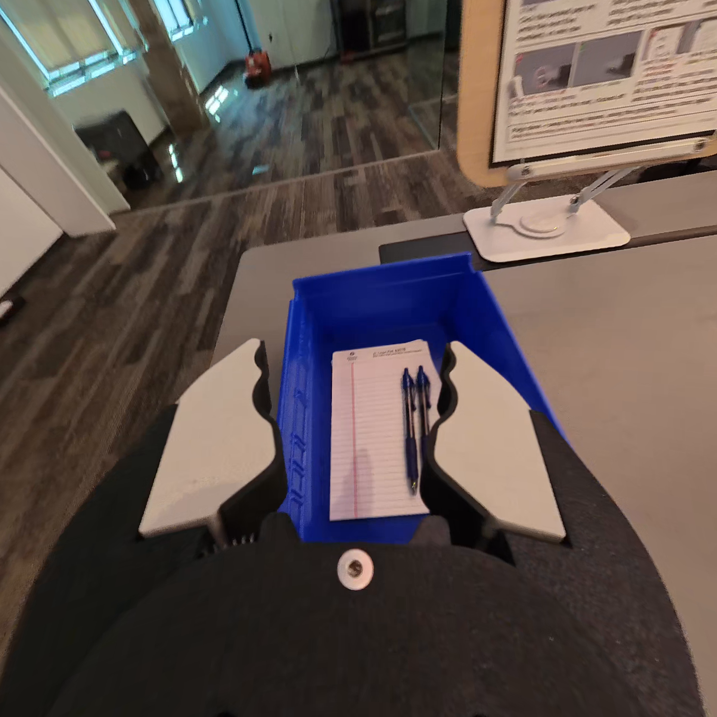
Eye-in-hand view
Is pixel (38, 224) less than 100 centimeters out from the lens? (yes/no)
no
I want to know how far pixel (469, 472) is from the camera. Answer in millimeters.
approximately 70 millimeters
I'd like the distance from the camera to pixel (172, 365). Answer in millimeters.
approximately 1467 millimeters
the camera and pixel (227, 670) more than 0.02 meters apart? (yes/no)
yes
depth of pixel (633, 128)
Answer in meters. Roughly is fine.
approximately 0.35 meters
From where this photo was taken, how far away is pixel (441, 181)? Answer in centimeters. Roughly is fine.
approximately 216 centimeters
